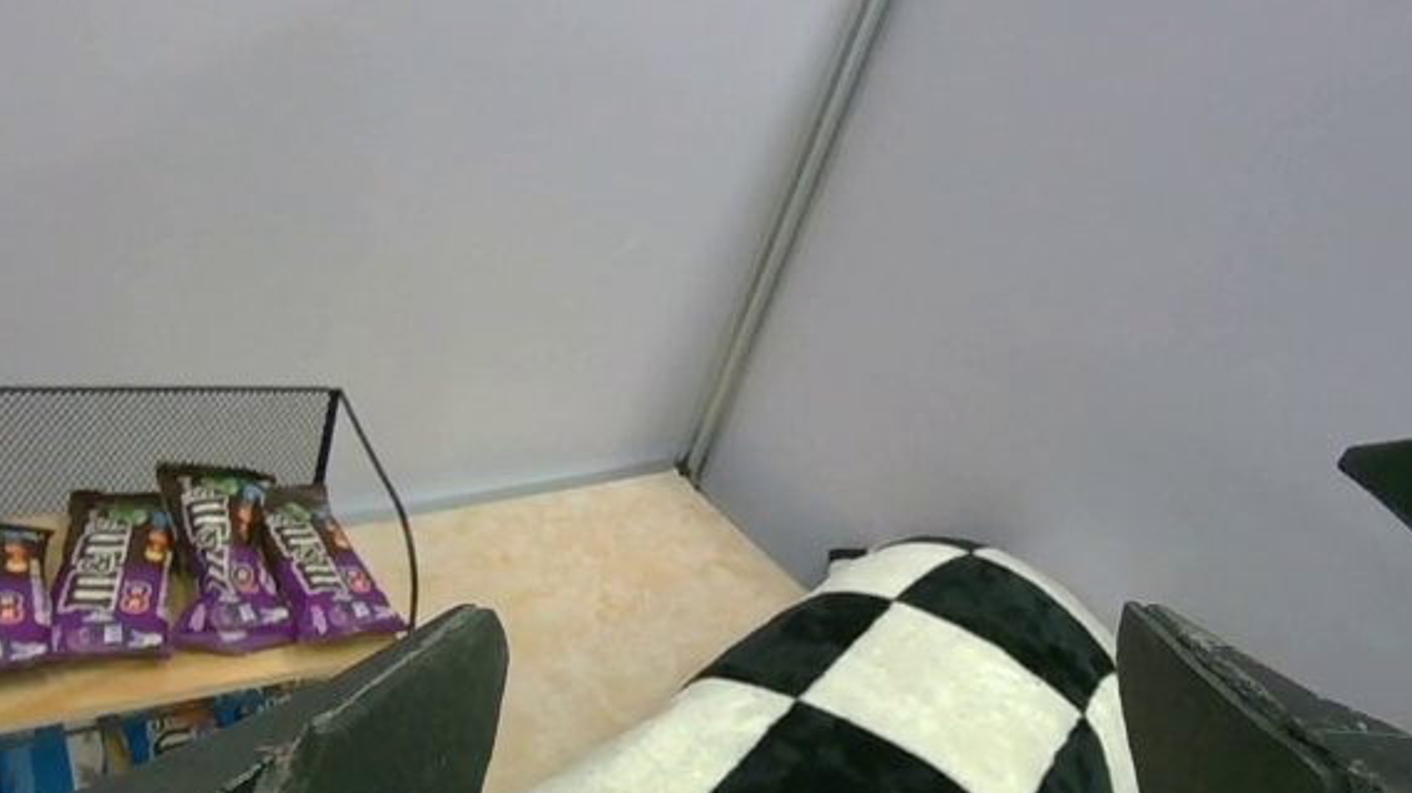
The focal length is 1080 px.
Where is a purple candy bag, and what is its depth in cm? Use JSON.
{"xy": [339, 602], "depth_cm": 59.7}
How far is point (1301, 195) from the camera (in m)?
0.839
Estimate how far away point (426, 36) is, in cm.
77.4
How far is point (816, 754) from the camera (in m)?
0.647
